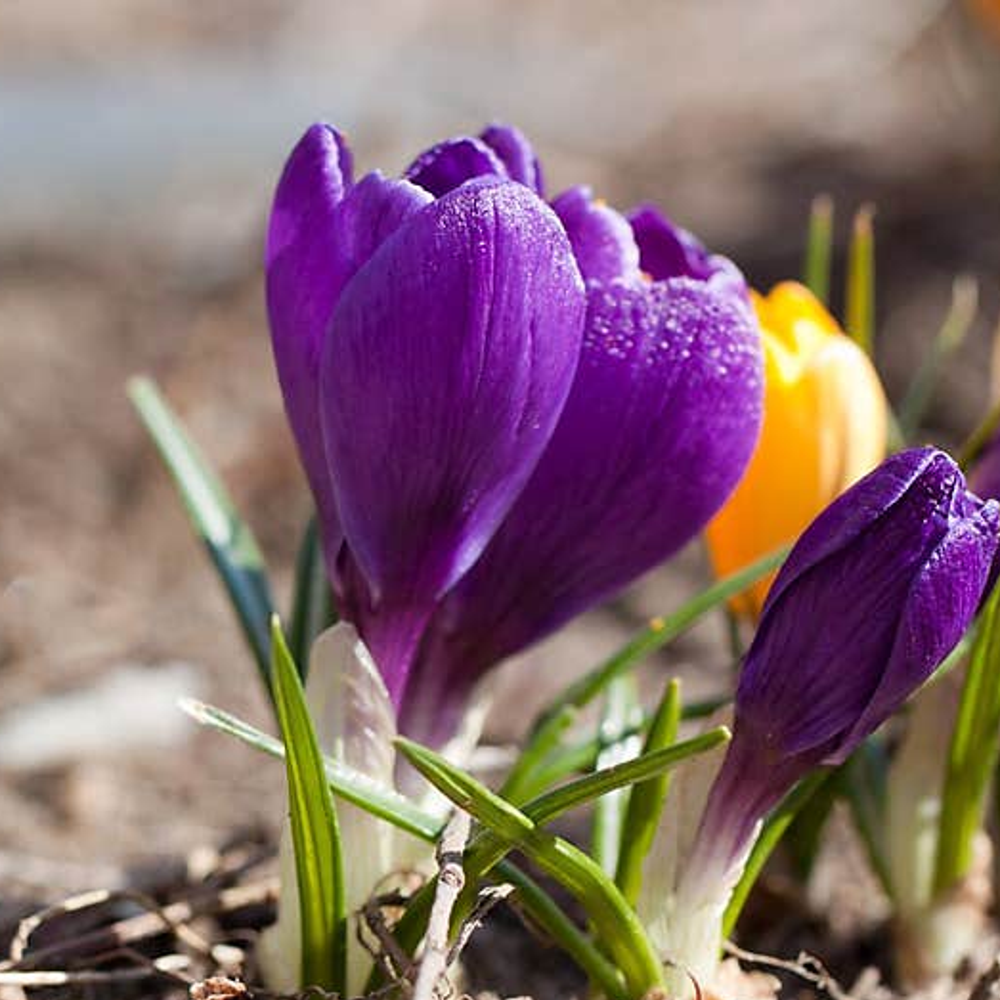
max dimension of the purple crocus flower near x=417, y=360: 47 millimetres.
